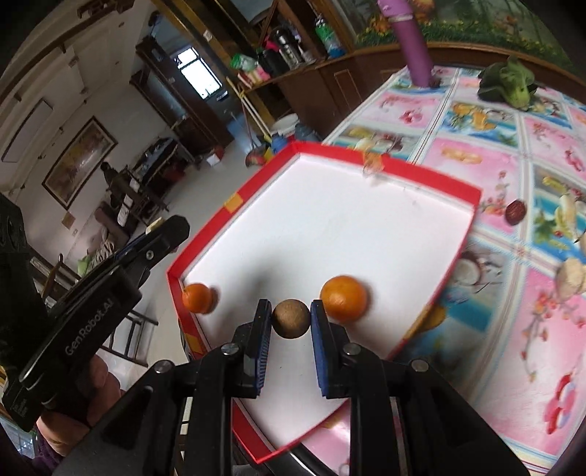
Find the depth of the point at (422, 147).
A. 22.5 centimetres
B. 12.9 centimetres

A. 22.5 centimetres

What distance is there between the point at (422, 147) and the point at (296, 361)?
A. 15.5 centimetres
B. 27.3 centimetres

B. 27.3 centimetres

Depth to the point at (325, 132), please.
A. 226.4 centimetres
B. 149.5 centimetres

B. 149.5 centimetres

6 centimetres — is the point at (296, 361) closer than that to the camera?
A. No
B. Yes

A. No

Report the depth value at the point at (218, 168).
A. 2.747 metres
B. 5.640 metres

A. 2.747 metres

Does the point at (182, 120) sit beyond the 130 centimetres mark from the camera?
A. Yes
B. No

A. Yes

